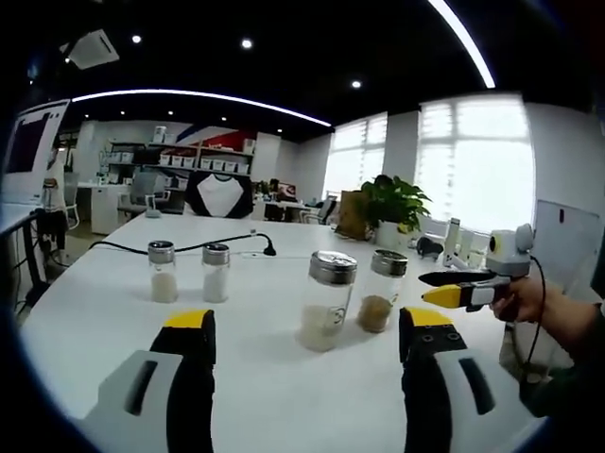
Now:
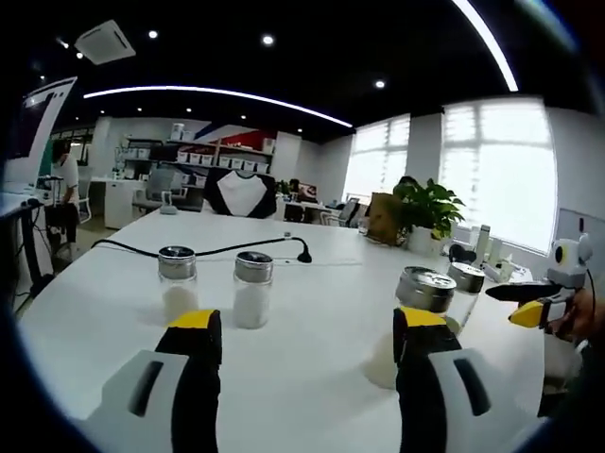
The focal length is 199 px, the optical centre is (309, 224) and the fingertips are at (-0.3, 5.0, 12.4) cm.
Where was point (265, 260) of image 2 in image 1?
[223, 248]
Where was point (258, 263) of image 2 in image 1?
[219, 251]
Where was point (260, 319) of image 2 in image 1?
[222, 295]
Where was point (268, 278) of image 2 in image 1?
[226, 262]
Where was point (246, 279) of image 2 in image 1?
[209, 263]
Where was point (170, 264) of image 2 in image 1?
[156, 252]
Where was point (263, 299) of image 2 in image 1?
[223, 279]
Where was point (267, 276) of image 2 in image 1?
[225, 260]
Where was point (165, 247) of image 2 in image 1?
[152, 242]
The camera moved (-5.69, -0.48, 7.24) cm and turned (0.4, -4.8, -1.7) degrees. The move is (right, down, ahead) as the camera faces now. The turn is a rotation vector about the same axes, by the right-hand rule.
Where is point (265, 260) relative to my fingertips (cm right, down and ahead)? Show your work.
Match in image 1: (223, 248)
Lens distortion: too large to triangulate
Depth by eye: about 21.8 cm
Right of the camera: about -5.0 cm
Down from the camera: about 4.0 cm
From the fingertips = (right, down, depth) - fingertips = (-5.0, 4.0, 21.8) - (-0.3, 5.0, 12.4) = (-4.7, -1.0, 9.4) cm
Between the fingers? no
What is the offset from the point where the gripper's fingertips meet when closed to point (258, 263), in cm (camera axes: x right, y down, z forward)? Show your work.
Match in image 1: (219, 251)
Lens distortion: too large to triangulate
Depth by eye: about 20.1 cm
Right of the camera: about -5.3 cm
Down from the camera: about 4.1 cm
From the fingertips = (right, down, depth) - fingertips = (-5.3, 4.1, 20.1) - (-0.3, 5.0, 12.4) = (-5.0, -0.9, 7.7) cm
Between the fingers? no
